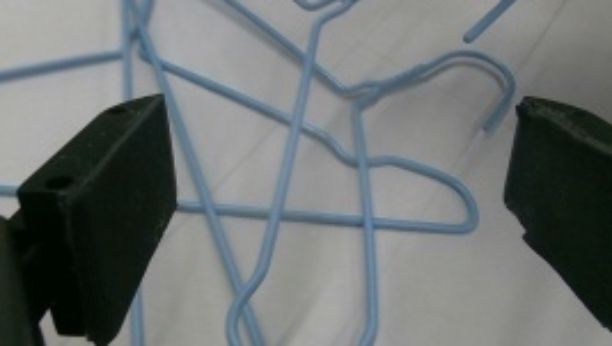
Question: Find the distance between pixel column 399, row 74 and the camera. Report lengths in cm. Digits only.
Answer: 30.4

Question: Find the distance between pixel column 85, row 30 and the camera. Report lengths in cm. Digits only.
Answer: 30.6

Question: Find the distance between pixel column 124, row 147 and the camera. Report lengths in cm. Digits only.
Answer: 8.7

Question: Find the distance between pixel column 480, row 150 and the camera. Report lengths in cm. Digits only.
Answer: 27.5

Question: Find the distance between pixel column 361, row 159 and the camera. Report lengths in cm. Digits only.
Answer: 26.2

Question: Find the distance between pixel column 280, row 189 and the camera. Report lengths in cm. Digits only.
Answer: 25.2

